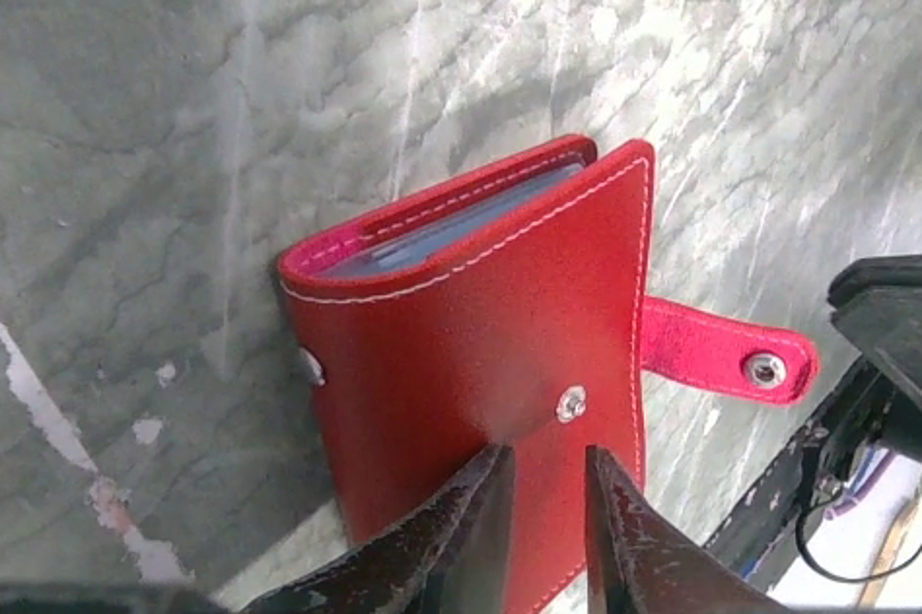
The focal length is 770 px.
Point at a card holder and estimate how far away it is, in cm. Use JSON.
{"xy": [471, 317], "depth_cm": 12.3}
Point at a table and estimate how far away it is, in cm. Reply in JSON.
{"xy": [150, 133], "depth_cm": 9.4}
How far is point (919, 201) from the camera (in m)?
0.39
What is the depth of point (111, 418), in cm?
10.3
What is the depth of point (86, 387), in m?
0.10
